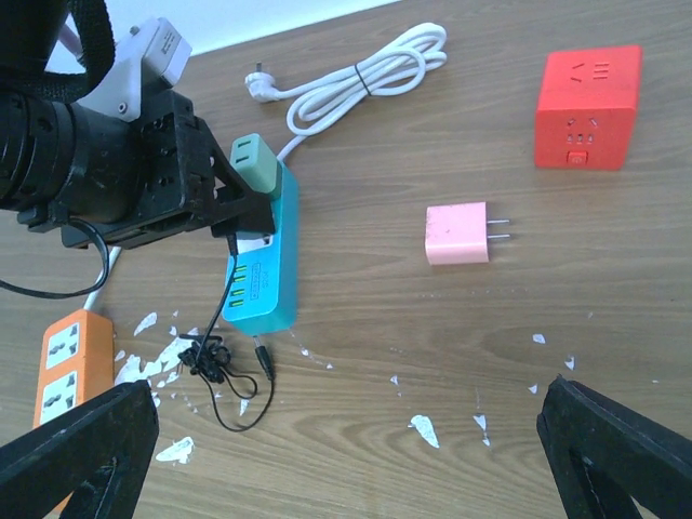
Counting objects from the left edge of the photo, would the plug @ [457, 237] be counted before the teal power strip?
no
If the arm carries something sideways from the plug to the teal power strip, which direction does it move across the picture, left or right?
left
